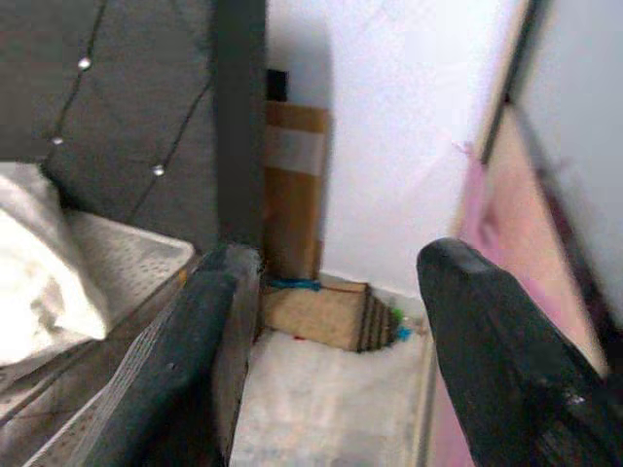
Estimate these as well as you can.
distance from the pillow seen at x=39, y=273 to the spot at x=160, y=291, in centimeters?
21.0 cm or so.
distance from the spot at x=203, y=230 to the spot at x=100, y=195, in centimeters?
26.7 cm or so.
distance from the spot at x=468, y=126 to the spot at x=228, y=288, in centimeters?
99.2 cm or so.
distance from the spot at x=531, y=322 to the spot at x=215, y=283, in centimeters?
5.5 cm or so.
